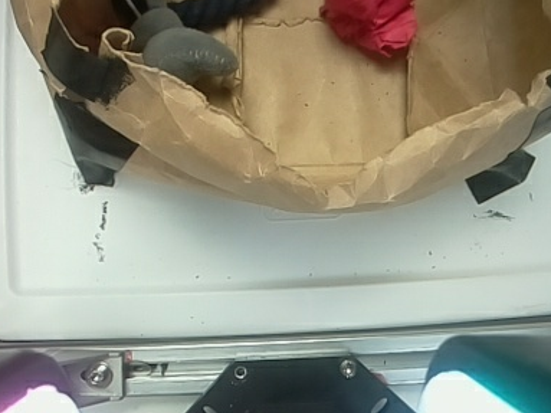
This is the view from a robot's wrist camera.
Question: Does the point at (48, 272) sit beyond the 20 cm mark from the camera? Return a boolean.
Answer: true

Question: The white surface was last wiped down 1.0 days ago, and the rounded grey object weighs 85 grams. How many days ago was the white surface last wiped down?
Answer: 1.0 days ago

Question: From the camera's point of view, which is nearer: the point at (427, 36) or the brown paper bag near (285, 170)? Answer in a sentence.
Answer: The brown paper bag near (285, 170) is closest.

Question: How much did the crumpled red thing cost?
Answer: The photo can't tell us what the crumpled red item cost.

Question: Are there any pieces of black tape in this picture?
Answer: Yes, there are

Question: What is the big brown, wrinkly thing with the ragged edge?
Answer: A paper bag

